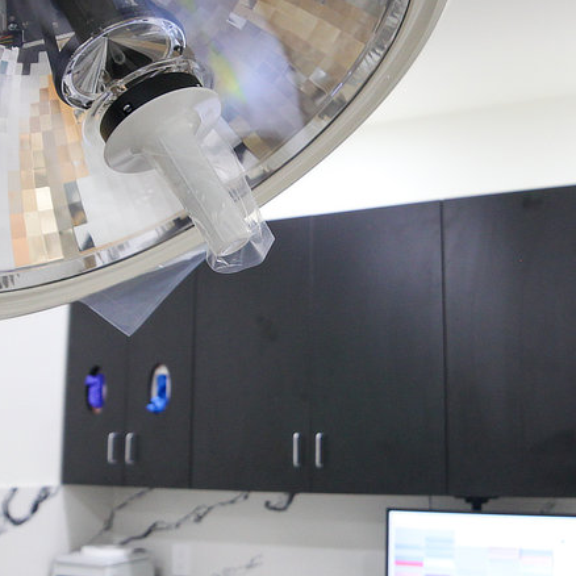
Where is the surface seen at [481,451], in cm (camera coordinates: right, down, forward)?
(57, 48, 246)

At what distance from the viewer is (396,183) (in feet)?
10.3

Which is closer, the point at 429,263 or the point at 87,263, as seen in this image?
the point at 87,263

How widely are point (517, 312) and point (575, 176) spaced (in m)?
0.65

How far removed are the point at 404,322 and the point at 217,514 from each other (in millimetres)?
1071

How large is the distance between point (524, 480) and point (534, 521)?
143 millimetres

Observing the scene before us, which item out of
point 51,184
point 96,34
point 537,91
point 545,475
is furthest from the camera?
point 537,91

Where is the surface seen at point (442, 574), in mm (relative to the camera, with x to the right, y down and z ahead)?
(466, 868, 2513)

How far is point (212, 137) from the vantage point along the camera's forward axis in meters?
0.55

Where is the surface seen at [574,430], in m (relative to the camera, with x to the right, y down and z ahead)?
(0.81, 0.41, 2.39)

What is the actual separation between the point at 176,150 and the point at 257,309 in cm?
234

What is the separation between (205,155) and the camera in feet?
1.73

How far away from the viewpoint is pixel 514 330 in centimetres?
250

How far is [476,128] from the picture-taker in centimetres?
305

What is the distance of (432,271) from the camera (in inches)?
104

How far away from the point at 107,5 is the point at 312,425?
7.49ft

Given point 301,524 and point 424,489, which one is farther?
point 301,524

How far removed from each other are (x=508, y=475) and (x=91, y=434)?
4.91ft

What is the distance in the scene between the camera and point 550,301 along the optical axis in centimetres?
249

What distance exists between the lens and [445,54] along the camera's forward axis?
2.68 m

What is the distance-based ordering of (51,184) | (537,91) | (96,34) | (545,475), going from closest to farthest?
(96,34) < (51,184) < (545,475) < (537,91)

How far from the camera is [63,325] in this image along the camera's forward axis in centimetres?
319

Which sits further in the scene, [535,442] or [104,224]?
[535,442]
